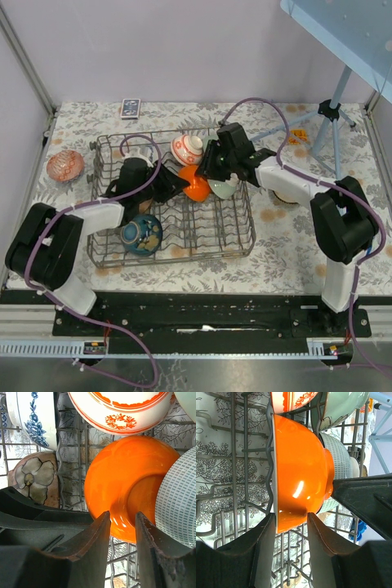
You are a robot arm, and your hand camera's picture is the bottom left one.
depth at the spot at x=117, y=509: 15.7 cm
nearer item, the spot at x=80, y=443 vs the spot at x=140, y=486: The spot at x=140, y=486
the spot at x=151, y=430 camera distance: 21.9 cm
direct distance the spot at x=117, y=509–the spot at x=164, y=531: 4.4 cm
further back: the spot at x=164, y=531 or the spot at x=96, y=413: The spot at x=96, y=413
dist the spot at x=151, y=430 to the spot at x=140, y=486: 10.2 cm
